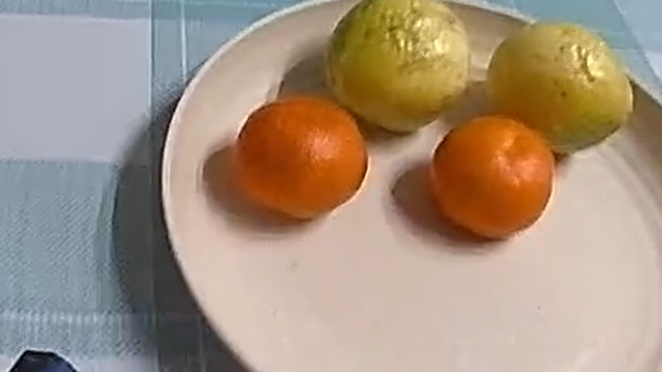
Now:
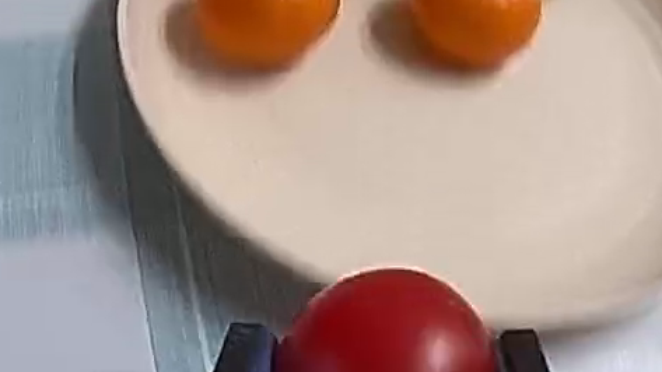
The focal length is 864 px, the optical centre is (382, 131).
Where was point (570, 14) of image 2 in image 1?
[577, 193]
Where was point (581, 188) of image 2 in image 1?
[569, 359]
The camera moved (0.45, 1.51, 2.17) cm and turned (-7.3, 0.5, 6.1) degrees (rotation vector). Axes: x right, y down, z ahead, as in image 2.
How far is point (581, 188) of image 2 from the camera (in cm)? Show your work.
Same point in image 1: (569, 359)
Lens distortion: too large to triangulate
Depth by eye ≈ 24.0 cm
